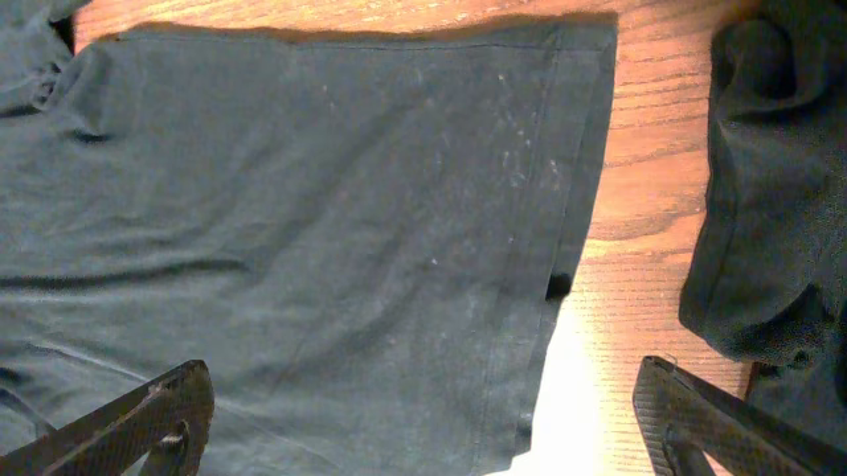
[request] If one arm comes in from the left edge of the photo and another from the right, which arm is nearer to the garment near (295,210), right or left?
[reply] left
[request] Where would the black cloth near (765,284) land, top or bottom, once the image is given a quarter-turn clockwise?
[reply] bottom
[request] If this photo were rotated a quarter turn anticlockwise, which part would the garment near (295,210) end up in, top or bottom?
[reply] bottom
